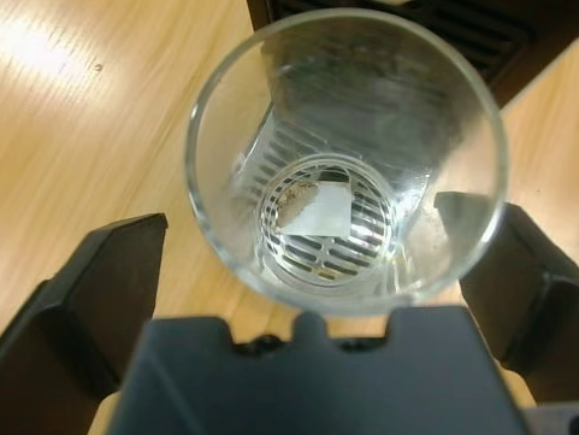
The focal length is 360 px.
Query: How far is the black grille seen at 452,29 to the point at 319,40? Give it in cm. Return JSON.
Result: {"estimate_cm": 3.3}
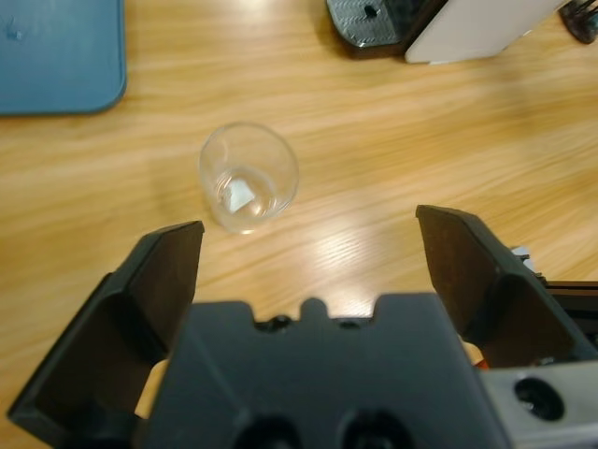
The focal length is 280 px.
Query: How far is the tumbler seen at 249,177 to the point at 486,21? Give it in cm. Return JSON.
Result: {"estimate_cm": 32.5}
